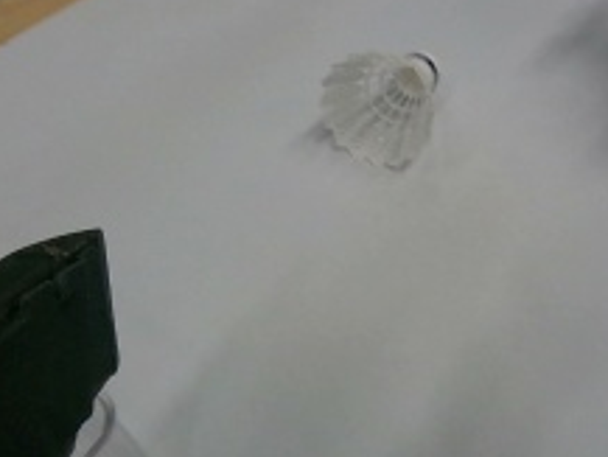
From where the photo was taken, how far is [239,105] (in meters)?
0.37

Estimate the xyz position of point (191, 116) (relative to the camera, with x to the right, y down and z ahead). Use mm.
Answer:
(-66, -66, 369)

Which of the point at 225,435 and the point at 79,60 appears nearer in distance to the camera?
the point at 225,435

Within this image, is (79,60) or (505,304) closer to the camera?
(505,304)

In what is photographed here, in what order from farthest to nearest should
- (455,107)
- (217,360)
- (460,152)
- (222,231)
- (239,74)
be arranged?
(239,74)
(455,107)
(460,152)
(222,231)
(217,360)

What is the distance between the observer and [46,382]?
2.97 inches

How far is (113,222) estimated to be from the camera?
12.55 inches

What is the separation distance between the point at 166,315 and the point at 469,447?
0.470 ft

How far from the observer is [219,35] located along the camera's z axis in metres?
0.42

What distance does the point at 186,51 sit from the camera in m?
0.41

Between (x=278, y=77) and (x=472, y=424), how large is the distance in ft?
0.80

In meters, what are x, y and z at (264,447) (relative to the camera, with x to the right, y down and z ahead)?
(-0.015, 0.086, 0.239)

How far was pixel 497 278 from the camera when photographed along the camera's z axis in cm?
28.0

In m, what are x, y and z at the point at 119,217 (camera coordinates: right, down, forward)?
(-0.094, -0.006, 0.321)

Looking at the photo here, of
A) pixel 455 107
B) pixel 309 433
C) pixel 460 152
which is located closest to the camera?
pixel 309 433

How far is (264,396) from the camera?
0.25 meters

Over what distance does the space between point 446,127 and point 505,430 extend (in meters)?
0.18

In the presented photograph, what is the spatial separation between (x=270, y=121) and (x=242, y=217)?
74 millimetres

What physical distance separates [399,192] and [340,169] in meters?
0.04

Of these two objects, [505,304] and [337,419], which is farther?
[505,304]

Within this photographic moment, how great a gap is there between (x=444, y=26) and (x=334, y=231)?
196 millimetres

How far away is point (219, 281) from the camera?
0.956 feet

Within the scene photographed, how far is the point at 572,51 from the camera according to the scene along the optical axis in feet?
1.27
